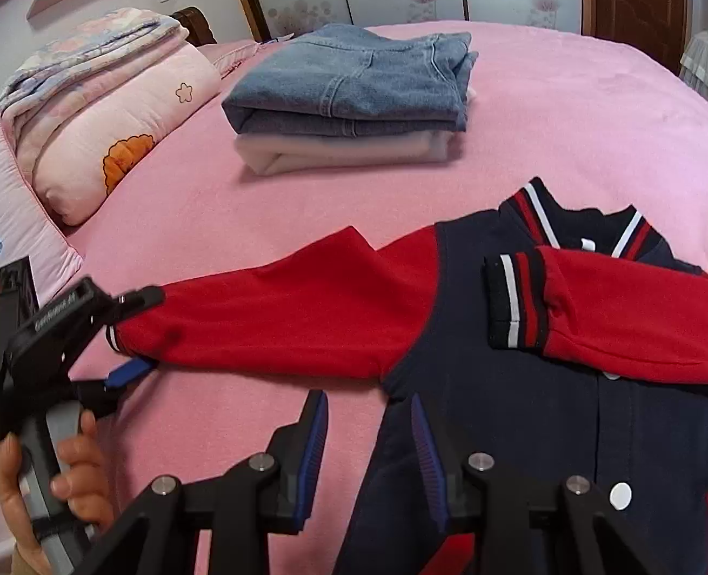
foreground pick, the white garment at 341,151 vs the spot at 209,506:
The spot at 209,506
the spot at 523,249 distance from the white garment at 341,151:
23cm
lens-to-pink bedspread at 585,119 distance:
36cm
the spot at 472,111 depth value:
41cm
